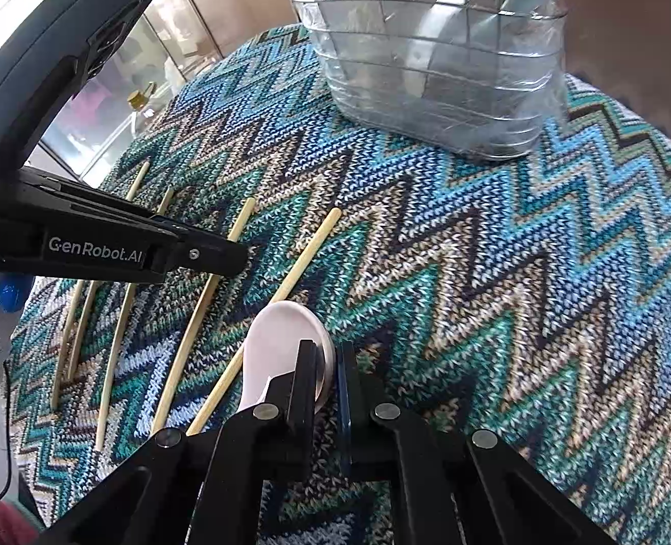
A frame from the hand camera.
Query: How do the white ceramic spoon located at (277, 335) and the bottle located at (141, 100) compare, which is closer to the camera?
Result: white ceramic spoon
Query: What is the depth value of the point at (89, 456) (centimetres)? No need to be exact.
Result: 14
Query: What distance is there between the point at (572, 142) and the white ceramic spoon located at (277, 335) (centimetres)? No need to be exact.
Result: 21
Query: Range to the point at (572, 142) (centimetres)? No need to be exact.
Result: 15
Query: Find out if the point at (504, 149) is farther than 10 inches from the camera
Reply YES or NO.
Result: NO.
